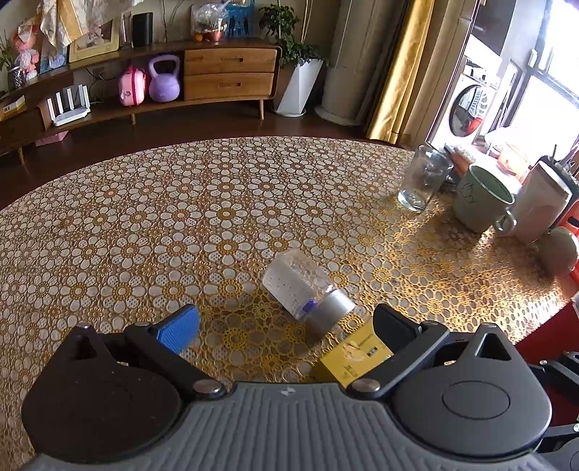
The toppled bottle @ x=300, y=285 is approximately 4.3 centimeters in width.
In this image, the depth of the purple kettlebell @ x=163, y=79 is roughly 110.6 centimeters.
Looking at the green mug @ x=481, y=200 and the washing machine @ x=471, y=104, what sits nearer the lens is the green mug.
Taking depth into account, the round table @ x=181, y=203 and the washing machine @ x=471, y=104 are 215.4 centimeters apart.
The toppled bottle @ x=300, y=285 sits 19.4 centimeters from the camera.
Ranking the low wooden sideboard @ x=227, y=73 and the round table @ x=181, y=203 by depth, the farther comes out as the low wooden sideboard.
